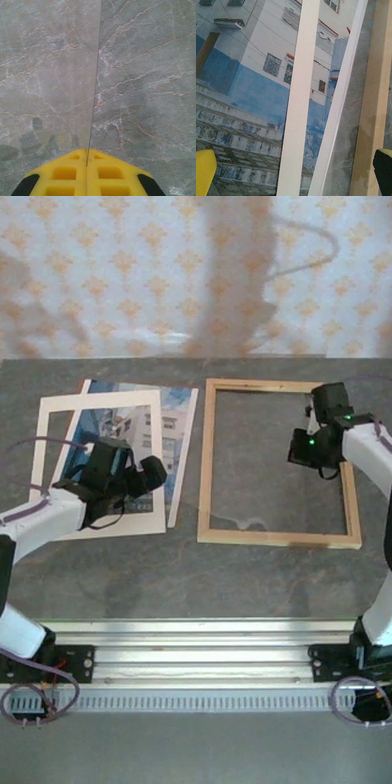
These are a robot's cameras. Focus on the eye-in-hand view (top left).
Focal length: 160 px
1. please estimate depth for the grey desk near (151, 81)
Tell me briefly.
About 15.4 centimetres from the camera.
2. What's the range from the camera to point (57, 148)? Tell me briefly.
17.7 centimetres.
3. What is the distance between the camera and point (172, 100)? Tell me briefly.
Its depth is about 15.1 centimetres.
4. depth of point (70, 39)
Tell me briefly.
That's 16.6 centimetres.
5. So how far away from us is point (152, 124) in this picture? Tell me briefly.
That's 15.6 centimetres.
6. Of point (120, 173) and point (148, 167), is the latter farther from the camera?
Yes.
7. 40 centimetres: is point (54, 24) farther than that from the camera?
No.
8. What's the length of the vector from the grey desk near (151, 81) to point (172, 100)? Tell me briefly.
approx 2.5 centimetres
